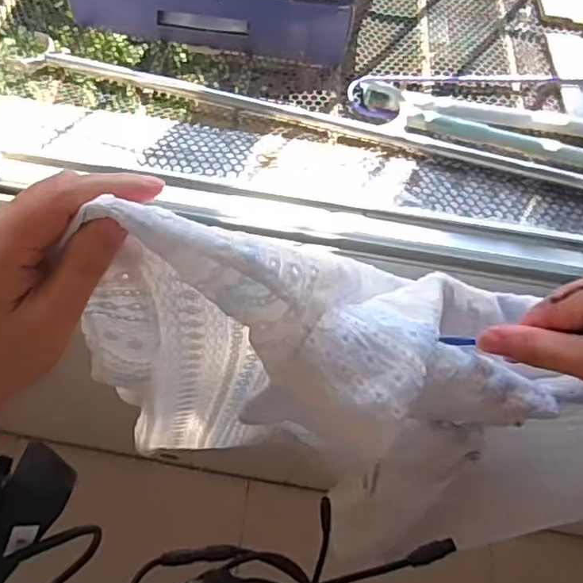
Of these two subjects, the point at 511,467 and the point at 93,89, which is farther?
the point at 93,89

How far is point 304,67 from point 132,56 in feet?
0.72

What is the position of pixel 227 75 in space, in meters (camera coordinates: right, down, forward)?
(-0.081, -0.272, 0.710)

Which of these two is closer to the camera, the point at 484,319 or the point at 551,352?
the point at 551,352

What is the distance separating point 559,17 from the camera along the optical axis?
82.1cm

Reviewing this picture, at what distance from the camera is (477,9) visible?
83.1 cm

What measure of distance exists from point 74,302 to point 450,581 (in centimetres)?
124.5

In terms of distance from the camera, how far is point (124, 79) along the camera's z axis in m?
0.69

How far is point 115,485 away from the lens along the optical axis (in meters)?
1.23

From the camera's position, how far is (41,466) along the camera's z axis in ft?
0.99

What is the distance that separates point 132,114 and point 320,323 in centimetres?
46.7

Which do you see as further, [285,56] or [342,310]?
[285,56]

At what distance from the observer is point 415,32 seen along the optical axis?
798mm

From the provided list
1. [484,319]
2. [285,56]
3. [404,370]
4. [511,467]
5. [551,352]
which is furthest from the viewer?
[285,56]

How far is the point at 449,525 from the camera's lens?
23.15 inches

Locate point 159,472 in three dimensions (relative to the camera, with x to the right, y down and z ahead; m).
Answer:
(-0.273, 0.350, 1.263)

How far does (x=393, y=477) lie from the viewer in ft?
1.96

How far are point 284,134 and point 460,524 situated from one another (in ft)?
1.35

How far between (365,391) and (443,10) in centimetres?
71.6

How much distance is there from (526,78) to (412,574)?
0.99 meters

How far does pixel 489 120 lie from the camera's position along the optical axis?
70.4 centimetres

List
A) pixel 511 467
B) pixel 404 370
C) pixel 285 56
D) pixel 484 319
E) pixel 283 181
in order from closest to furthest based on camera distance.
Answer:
pixel 404 370
pixel 484 319
pixel 511 467
pixel 283 181
pixel 285 56

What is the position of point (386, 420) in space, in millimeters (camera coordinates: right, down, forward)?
(41, 55, 294)
